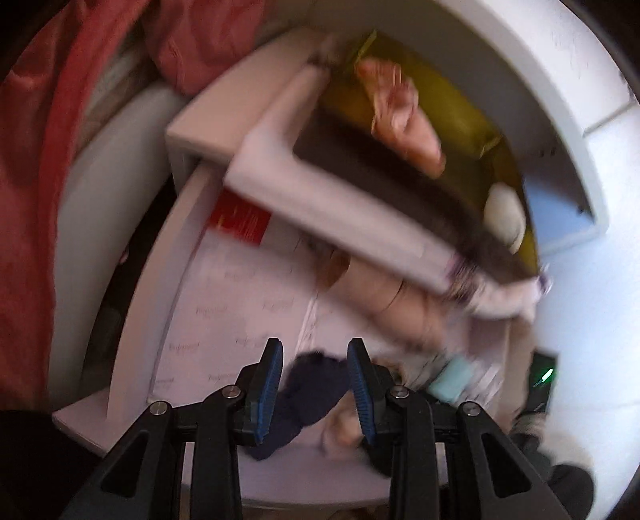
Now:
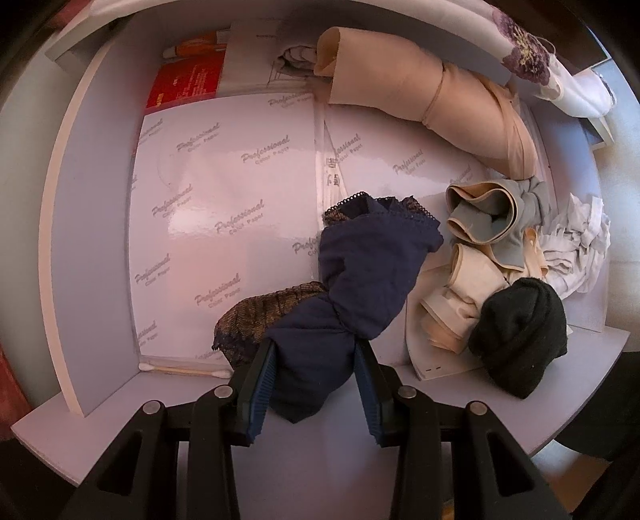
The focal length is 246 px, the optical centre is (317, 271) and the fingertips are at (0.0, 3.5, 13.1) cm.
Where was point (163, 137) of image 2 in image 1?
[216, 258]
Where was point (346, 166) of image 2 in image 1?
[319, 330]
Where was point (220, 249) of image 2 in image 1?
[232, 351]
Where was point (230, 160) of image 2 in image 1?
[254, 300]
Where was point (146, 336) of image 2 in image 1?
[163, 383]
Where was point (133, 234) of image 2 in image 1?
[175, 317]
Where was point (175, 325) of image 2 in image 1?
[186, 385]
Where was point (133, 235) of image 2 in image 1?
[176, 318]
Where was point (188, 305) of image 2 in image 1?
[201, 378]
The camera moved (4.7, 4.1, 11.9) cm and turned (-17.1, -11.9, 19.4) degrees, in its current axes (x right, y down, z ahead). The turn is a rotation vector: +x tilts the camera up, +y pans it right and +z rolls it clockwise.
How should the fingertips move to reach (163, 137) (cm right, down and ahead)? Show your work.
Same point in image 1: (216, 258)
Lens distortion: too large to triangulate
Estimated depth ≈ 13.8 cm
Right of the camera ≈ -11.7 cm
Down from the camera ≈ -10.1 cm
From the fingertips = (right, down, depth) - fingertips = (-11.7, -10.1, 13.8) - (0.0, 3.5, 13.1) = (-11.7, -13.6, 0.7) cm
If I closed now, would that point be between the fingertips? no
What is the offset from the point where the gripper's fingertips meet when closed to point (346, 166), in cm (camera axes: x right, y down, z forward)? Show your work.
Same point in image 1: (319, 330)
Lens distortion: too large to triangulate
Estimated depth ≈ 15.3 cm
Right of the camera ≈ 1.9 cm
Down from the camera ≈ -7.0 cm
From the fingertips = (right, down, depth) - fingertips = (1.9, -7.0, 15.3) - (0.0, 3.5, 13.1) = (1.9, -10.5, 2.2) cm
If I closed now, would that point be between the fingertips? no
